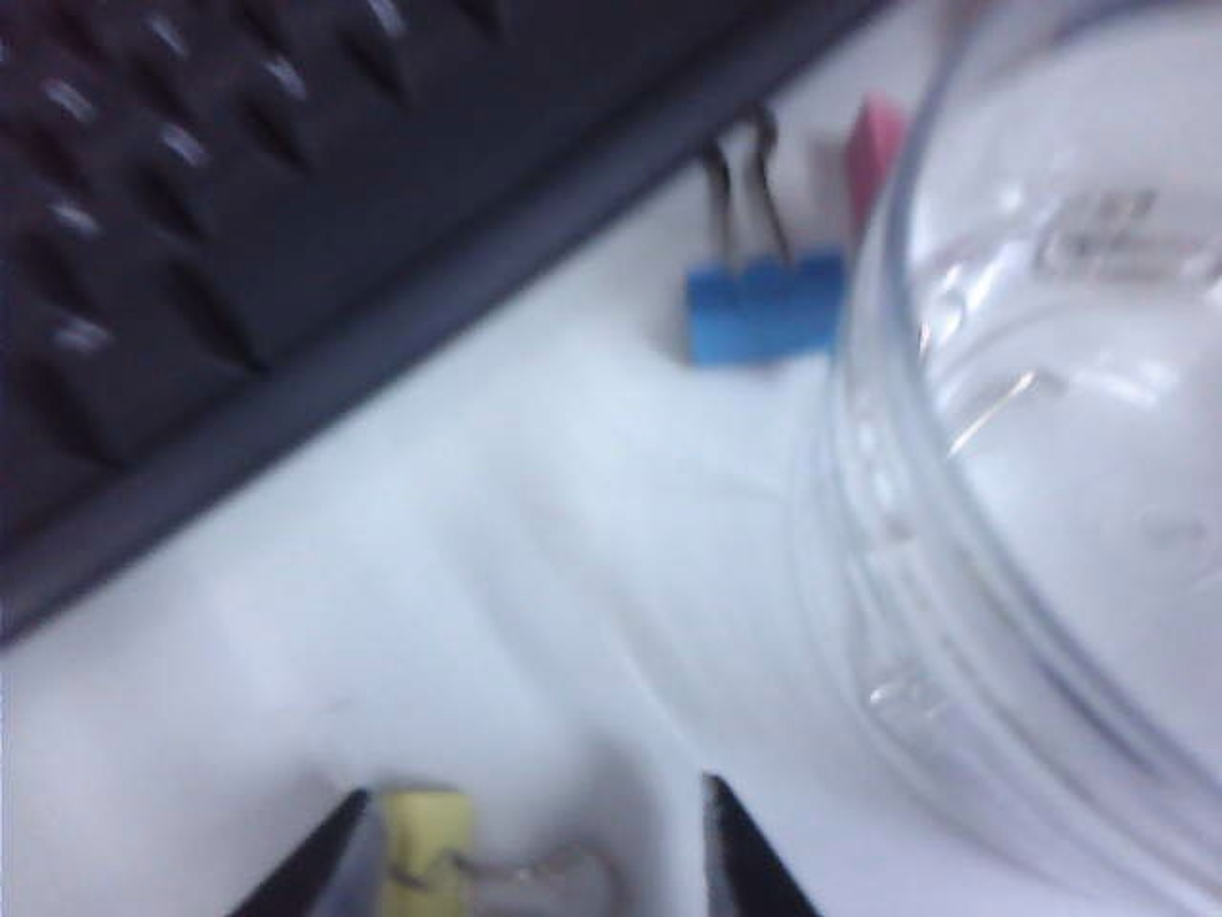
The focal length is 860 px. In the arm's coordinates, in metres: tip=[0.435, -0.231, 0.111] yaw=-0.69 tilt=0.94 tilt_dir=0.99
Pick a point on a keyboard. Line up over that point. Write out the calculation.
Keyboard: at (264, 199)
Spot straight below the gripper: (586, 819)
Gap right in the picture ≈ -0.048 m
Gap up in the picture ≈ 0.085 m
Picture right, in the arm's axes = (cos(yaw), sin(yaw)) = (cos(-0.69), sin(-0.69)) = (0.771, -0.637)
Picture up, in the arm's axes = (-sin(yaw), cos(yaw)) = (0.637, 0.771)
Move = gap right · picture right + gap up · picture up = -0.048 · (0.771, -0.637) + 0.085 · (0.637, 0.771) = (0.017, 0.096) m
New position = tip + move = (0.435, -0.231) + (0.017, 0.096) = (0.452, -0.135) m
Distance to move = √(0.017² + 0.096²) = 0.097 m
Lined up before moving (within 0.02 m)? 0.097 ≥ 0.02, so no
